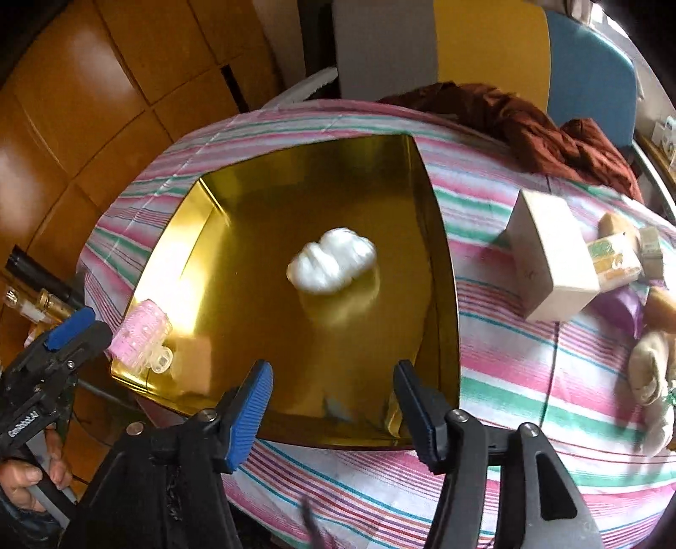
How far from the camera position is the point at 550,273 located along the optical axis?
0.125 m

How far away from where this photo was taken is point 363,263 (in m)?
0.178

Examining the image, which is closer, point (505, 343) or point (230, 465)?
point (230, 465)

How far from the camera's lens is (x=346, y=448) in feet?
0.371

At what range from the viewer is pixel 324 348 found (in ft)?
0.631

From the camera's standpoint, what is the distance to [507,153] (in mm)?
260

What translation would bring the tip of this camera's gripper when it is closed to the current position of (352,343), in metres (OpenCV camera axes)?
(0.014, -0.001, 0.060)

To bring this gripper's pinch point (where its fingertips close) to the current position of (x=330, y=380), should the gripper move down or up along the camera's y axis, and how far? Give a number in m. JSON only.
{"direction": "down", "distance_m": 0.025}

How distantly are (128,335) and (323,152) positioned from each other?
0.272m

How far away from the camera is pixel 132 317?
7.02 inches

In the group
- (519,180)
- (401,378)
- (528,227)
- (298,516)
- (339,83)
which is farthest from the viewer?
(339,83)

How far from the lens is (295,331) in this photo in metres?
0.205

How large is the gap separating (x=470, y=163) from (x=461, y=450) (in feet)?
1.060

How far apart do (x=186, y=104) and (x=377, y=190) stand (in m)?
1.005

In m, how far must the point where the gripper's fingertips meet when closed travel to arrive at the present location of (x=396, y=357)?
0.065

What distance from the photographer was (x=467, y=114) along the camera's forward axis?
0.277 metres

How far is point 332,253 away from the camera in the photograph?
0.177 metres

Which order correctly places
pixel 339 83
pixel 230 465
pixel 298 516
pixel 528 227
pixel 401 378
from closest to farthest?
pixel 230 465, pixel 401 378, pixel 298 516, pixel 528 227, pixel 339 83

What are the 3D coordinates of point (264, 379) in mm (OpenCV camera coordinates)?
(-29, 36, 104)

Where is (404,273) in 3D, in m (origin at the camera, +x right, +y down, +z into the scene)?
(0.060, -0.018, 0.207)

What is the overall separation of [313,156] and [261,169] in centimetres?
6.9

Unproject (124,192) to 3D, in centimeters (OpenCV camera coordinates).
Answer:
(-64.1, -31.7, 56.1)

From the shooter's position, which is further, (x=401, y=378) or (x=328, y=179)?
(x=328, y=179)

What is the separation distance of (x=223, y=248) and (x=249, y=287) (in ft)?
0.245

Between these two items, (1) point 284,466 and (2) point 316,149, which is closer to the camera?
(1) point 284,466

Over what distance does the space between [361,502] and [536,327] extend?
0.183 metres

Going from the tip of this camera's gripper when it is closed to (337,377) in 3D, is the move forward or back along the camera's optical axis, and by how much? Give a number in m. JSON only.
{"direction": "forward", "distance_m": 0.050}
